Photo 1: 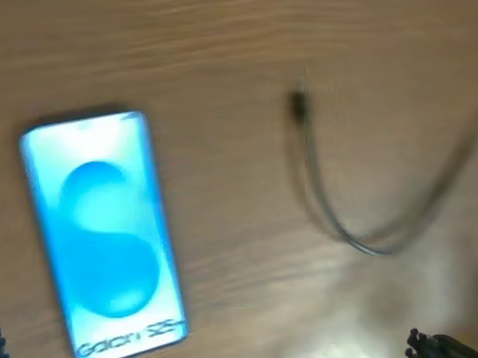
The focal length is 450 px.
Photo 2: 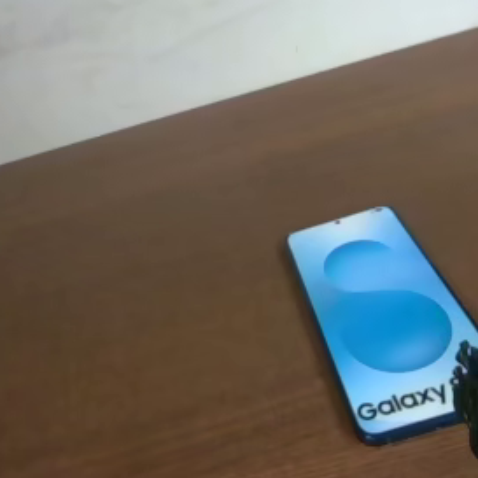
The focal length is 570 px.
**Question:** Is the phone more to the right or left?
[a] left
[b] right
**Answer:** [b] right

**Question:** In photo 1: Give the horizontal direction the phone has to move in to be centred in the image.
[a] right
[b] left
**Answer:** [a] right

